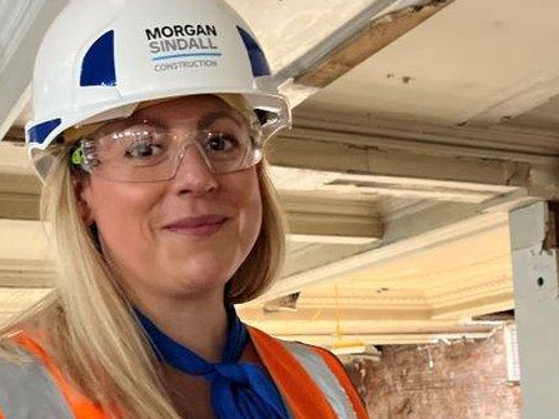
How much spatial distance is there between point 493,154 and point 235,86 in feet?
9.79

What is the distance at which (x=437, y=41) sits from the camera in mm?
3091

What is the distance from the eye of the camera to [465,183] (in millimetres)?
4035

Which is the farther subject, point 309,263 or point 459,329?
point 459,329

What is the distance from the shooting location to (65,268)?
1145 millimetres

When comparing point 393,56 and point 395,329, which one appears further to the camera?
point 395,329

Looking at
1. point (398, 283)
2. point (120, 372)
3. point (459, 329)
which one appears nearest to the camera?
point (120, 372)

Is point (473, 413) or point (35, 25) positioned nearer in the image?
point (35, 25)

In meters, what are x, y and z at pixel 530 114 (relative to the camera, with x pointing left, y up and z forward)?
(-1.05, 0.40, 3.97)

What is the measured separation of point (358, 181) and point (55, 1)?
1.77 metres

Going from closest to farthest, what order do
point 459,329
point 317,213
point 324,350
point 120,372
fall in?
point 120,372
point 324,350
point 317,213
point 459,329

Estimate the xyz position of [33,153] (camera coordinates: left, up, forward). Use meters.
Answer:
(0.32, 0.07, 1.30)

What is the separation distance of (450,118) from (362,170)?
1.41ft

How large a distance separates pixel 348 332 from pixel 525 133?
20.6ft

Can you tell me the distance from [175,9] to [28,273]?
5.47 m

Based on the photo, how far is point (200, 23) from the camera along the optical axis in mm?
1279

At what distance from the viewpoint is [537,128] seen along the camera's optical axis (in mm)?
4106

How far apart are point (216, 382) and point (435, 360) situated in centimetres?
1159

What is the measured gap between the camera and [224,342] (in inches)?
49.7

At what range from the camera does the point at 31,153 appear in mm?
1299

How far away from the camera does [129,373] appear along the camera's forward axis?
1.08m

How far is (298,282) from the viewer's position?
6.44 meters

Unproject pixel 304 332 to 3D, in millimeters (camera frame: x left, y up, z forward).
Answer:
(-258, -1251, 9822)
